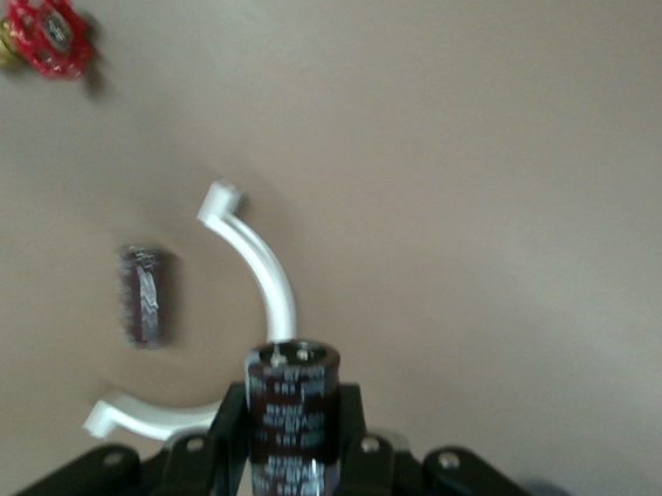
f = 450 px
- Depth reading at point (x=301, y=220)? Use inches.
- Roughly 11.6 inches.
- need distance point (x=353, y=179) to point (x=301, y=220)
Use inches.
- roughly 1.7 inches
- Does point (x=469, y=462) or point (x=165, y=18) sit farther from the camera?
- Point (x=165, y=18) is deeper.
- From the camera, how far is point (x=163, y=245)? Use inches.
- I'd say 12.0 inches.
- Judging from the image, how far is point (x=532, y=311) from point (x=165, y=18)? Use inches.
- It comes to 11.7 inches.
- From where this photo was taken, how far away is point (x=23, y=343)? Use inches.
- I'd say 12.8 inches.
